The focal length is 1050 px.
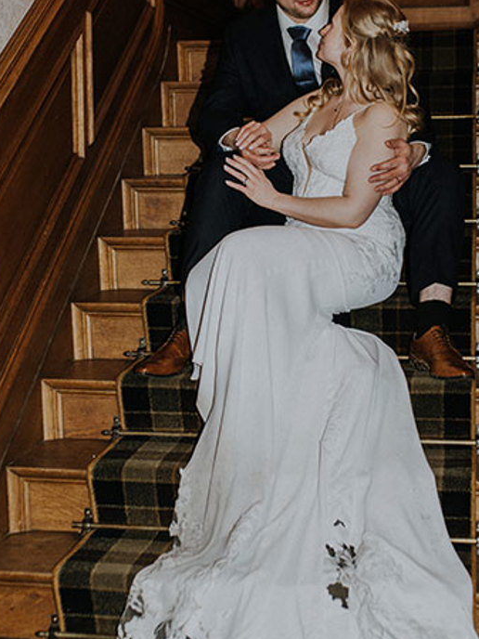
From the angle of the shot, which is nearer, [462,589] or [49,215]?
[462,589]

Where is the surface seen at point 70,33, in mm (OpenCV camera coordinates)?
(-548, -924, 3427)

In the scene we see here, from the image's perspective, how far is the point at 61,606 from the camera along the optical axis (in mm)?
2584

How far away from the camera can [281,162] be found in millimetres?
3335

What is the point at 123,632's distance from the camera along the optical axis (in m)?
2.38

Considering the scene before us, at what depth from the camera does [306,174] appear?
2999 mm

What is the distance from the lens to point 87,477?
285cm

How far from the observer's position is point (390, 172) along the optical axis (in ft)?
9.18

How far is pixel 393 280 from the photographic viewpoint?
2.92 metres

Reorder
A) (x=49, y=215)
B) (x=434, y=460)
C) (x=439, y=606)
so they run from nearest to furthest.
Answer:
(x=439, y=606), (x=434, y=460), (x=49, y=215)

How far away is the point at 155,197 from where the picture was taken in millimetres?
3830

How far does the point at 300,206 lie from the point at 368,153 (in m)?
0.23

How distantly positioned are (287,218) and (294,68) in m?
0.68

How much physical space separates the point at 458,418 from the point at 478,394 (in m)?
0.09

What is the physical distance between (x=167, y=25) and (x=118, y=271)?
1.40 meters

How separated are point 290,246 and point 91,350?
1.01 metres

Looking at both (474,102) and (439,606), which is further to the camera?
(474,102)

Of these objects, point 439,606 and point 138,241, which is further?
point 138,241

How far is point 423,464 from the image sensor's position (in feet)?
8.22

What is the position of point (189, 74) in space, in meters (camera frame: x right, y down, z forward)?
(-0.21, -1.05, 4.52)

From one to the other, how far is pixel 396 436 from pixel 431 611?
1.50ft

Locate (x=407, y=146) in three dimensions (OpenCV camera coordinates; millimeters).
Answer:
(455, -470, 2844)

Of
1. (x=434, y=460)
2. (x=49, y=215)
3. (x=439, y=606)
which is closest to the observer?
(x=439, y=606)
